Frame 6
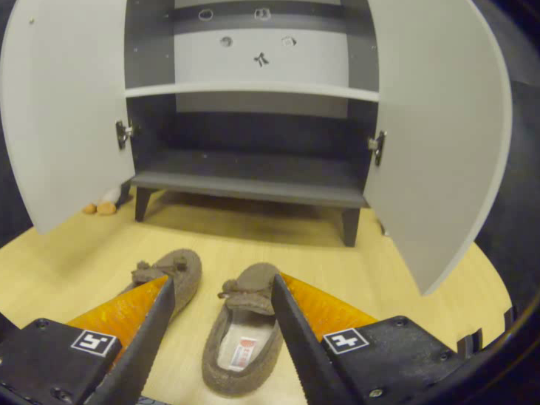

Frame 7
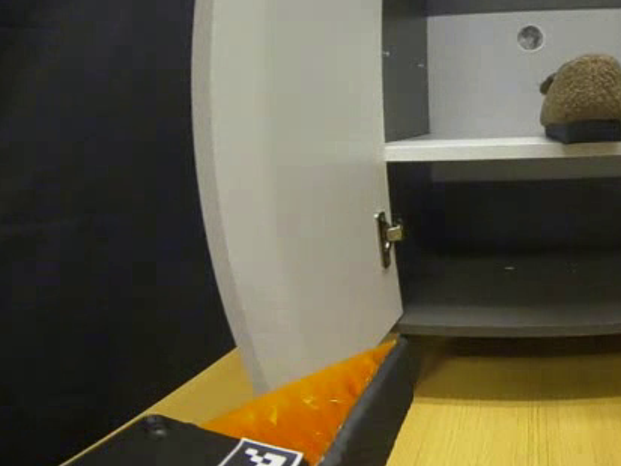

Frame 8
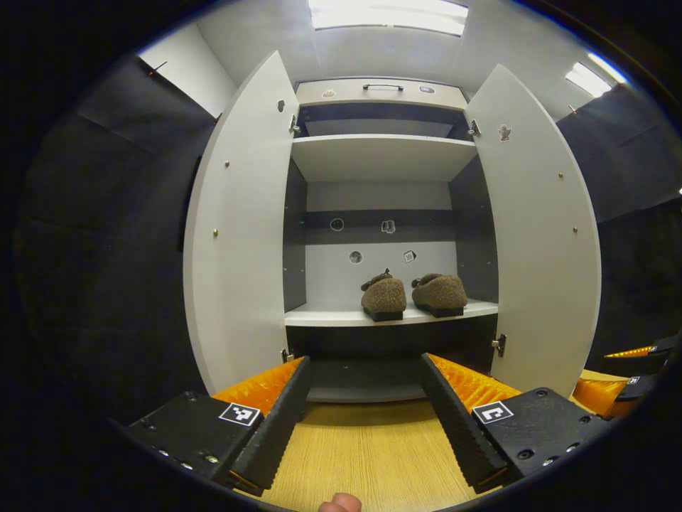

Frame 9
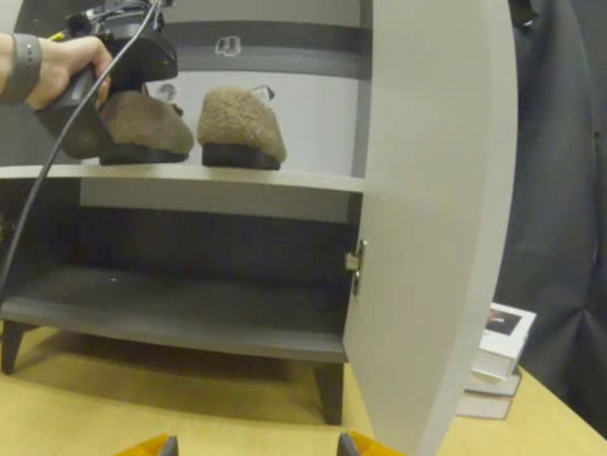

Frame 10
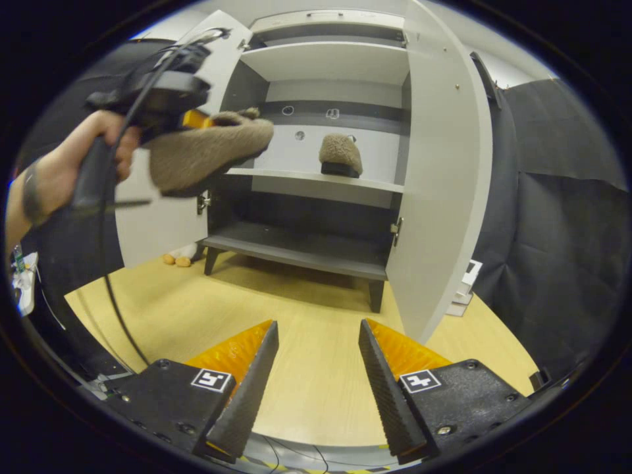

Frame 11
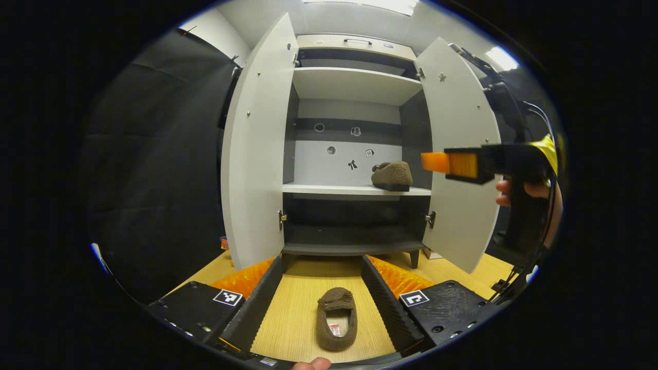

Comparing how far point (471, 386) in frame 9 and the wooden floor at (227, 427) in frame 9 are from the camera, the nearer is the wooden floor at (227, 427) in frame 9.
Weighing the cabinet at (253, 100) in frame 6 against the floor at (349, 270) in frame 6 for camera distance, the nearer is the floor.
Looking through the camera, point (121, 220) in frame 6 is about forty-five centimetres away.
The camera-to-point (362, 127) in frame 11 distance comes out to seventy-one centimetres.
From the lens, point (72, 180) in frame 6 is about twenty-six centimetres away.
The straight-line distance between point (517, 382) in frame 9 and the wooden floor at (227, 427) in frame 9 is thirty-eight centimetres.
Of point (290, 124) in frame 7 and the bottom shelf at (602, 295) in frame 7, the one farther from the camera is the bottom shelf at (602, 295) in frame 7.
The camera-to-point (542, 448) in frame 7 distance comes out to thirty-six centimetres.
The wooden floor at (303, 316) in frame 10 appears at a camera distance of forty-one centimetres.
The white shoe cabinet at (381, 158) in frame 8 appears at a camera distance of fifty-six centimetres.
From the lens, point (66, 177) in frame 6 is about twenty-four centimetres away.
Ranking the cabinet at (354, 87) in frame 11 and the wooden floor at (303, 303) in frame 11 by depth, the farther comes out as the cabinet.
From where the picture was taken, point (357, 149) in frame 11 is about seventy-two centimetres away.
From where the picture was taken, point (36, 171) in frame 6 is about nineteen centimetres away.
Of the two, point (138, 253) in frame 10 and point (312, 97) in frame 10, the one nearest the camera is point (138, 253) in frame 10.
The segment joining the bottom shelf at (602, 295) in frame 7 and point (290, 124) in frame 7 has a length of thirty-five centimetres.
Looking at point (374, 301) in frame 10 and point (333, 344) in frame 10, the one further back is point (374, 301) in frame 10.
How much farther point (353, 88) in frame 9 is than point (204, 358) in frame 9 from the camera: nine centimetres.
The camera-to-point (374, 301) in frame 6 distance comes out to thirty-two centimetres.
